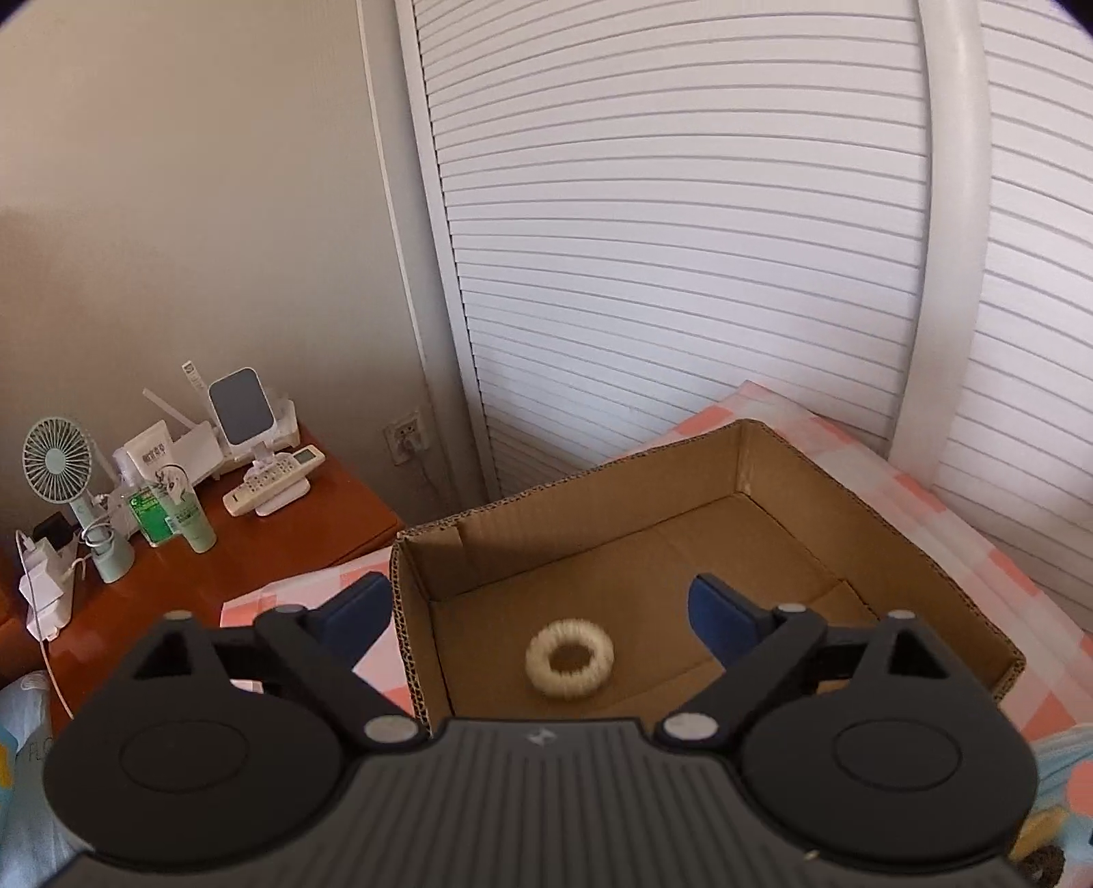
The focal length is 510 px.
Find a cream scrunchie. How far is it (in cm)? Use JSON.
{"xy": [571, 686], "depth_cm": 24.7}
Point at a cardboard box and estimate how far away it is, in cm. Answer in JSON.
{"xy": [609, 547], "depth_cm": 33.8}
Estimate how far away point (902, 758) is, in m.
0.04
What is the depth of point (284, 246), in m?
0.67
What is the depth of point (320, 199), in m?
0.68
